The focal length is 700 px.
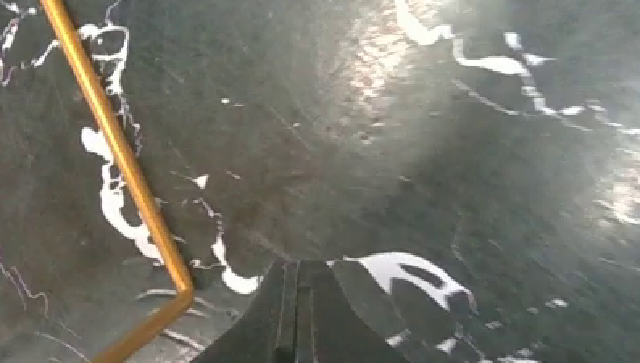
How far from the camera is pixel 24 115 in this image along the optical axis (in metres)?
0.192

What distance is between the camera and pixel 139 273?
0.194 meters

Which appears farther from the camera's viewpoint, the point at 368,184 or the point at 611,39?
the point at 368,184

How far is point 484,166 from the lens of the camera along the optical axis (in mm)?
163

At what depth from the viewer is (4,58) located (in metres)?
0.190

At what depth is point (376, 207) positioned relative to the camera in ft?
0.564

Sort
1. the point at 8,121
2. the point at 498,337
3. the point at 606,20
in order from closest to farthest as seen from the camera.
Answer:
the point at 606,20 → the point at 498,337 → the point at 8,121

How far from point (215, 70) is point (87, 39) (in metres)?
0.036

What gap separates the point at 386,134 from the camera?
0.549 ft

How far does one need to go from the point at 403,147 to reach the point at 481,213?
0.079ft

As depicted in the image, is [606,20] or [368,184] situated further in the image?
[368,184]

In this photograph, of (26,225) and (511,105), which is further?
(26,225)

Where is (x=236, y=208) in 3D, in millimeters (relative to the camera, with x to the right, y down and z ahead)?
(-22, 7, 182)

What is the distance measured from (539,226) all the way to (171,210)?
0.094 m

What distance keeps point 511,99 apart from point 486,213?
27 millimetres

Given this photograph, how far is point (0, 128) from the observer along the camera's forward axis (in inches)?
7.68

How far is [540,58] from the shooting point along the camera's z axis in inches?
6.09

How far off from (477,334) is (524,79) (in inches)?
2.47

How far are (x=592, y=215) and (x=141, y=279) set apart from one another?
0.390 feet

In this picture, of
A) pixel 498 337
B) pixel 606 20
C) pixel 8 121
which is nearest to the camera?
pixel 606 20

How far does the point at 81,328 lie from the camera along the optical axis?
0.666 feet

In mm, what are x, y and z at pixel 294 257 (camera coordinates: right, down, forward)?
(-7, 20, 181)

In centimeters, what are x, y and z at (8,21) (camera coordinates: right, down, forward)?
(-8.4, -4.3, 18.7)
